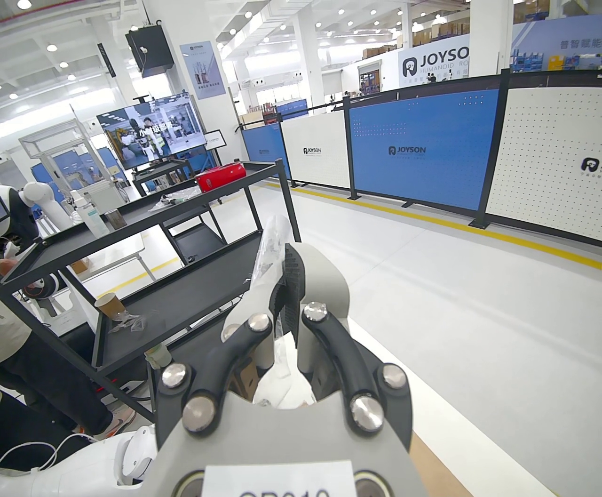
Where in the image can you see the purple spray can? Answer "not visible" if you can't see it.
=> not visible
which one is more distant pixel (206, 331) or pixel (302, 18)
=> pixel (302, 18)
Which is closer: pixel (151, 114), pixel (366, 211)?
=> pixel (366, 211)
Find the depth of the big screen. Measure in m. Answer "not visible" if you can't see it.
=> 3.15
